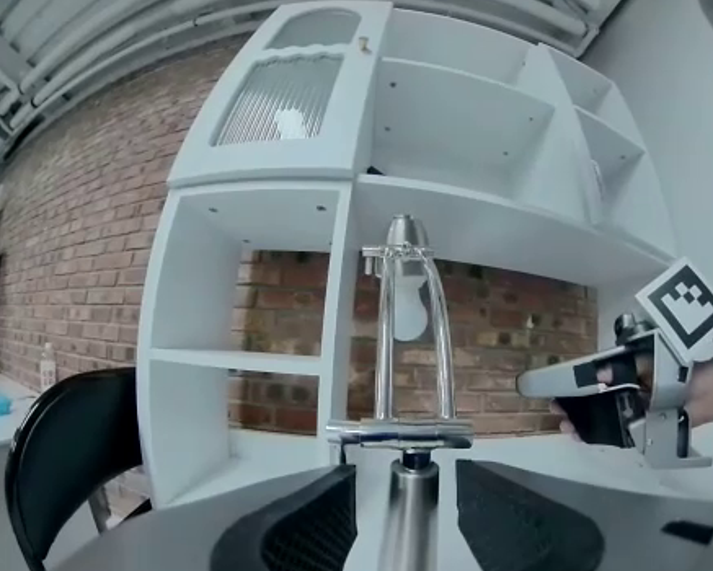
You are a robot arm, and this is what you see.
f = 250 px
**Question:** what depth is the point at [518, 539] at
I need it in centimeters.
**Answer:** 4.3 cm

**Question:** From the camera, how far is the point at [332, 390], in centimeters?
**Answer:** 27.2 cm

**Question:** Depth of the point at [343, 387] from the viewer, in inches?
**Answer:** 15.1 in

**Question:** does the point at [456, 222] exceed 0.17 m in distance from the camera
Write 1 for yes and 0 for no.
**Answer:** 1

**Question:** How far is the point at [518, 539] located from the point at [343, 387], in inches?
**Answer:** 14.2 in

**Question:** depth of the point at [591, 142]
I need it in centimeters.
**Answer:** 42.2 cm

